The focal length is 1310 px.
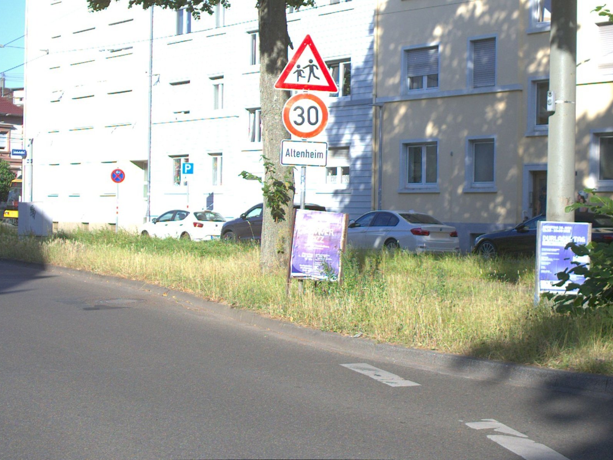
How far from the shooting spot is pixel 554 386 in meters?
10.4

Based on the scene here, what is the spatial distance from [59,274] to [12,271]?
1.42 m

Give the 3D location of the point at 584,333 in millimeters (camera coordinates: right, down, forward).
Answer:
(2511, 926, 11896)

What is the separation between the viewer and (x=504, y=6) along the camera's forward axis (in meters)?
38.3

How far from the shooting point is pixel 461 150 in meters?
39.7

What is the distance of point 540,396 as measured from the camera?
32.6 feet

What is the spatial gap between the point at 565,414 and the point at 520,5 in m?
30.0

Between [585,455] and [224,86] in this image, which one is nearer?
[585,455]

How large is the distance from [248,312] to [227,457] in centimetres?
871

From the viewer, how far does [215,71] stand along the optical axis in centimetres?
5110

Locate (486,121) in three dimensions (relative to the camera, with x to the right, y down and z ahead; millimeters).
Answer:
(5313, -3192, 38882)

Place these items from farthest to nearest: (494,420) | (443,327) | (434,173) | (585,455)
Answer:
(434,173)
(443,327)
(494,420)
(585,455)

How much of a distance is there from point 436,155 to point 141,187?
738 inches

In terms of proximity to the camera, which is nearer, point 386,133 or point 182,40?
point 386,133

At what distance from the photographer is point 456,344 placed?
11890mm

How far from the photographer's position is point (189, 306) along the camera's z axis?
18.0m

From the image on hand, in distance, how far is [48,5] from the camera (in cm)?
6372

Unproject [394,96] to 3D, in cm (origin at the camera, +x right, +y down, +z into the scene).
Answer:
(282, -426, 4225)

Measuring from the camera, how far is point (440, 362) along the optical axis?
11632mm

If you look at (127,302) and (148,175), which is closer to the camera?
(127,302)

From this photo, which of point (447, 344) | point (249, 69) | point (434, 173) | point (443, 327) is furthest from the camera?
point (249, 69)

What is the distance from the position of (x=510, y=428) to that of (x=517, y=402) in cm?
117

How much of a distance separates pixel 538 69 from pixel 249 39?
1494 centimetres
